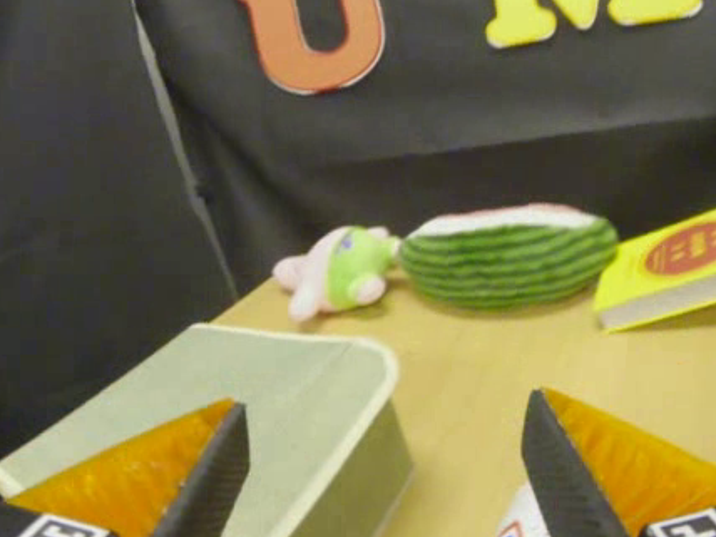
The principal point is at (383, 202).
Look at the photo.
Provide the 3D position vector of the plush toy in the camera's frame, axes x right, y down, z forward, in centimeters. (-6.6, 10.9, 79.3)
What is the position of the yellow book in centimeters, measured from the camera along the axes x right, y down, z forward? (37.1, 7.7, 56.8)
